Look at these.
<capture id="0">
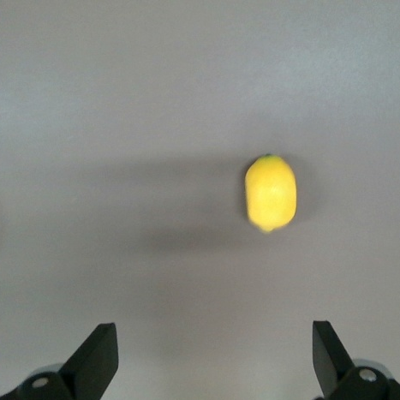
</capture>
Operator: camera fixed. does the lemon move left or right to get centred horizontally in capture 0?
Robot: left
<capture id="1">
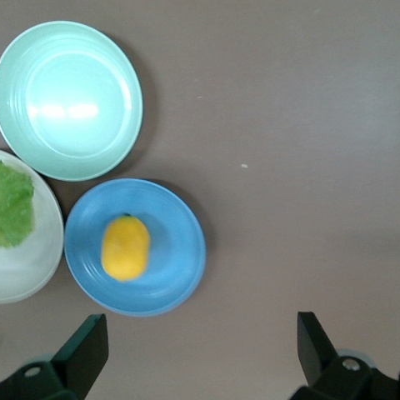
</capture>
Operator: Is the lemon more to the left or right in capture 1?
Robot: left
